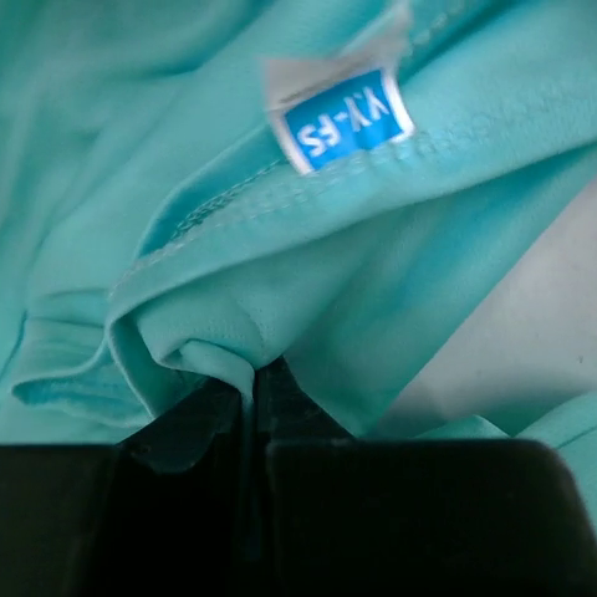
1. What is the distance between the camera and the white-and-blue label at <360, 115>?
It's 99 millimetres away.
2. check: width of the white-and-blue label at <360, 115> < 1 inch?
yes
